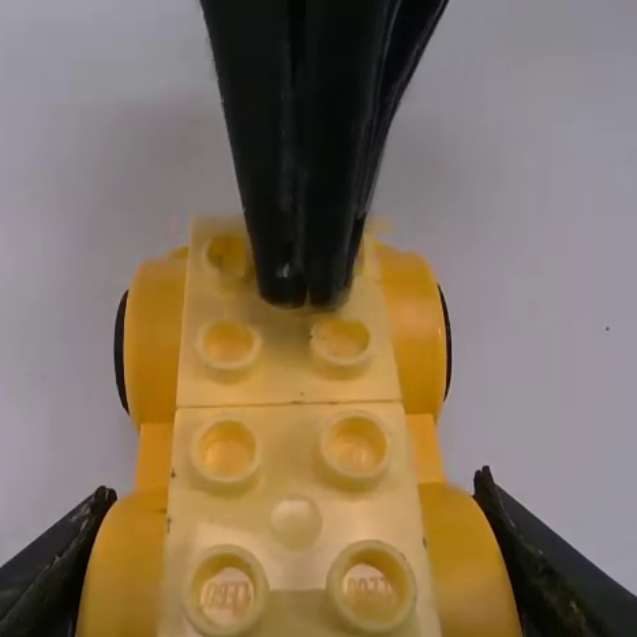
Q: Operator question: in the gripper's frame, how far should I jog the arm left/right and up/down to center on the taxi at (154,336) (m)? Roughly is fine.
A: In the end effector's frame, pointing the fingers straight at the taxi at (154,336) calls for a shift of 0.02 m to the left and 0.03 m up.
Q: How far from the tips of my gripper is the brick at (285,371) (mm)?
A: The straight-line distance between the gripper tips and the brick at (285,371) is 33 mm.
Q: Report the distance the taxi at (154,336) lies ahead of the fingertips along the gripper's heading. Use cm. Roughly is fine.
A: Only counting the approach direction, the taxi at (154,336) is forward of the fingertip plane by 1 cm.
